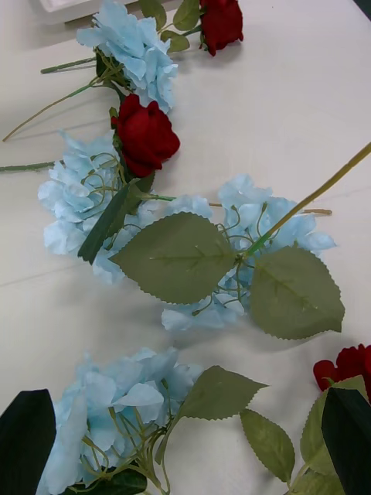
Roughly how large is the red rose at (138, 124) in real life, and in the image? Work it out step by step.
Actual size ≈ 9.0 cm
Endpoints: (126, 98), (160, 168)
Size in pixels = √((160 - 126)² + (168 - 98)²) = 78 px
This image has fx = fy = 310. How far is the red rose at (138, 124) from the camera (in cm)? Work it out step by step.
Distance = focal length · actual size / size in pixels = 310 · 9.0 / 78 = 35.8 cm
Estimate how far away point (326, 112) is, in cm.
41.2
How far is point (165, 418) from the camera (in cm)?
26.4
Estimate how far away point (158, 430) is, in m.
0.248
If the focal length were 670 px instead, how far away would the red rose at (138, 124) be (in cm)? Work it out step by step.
Distance = focal length · actual size / size in pixels = 670 · 9.0 / 78 = 77.3 cm
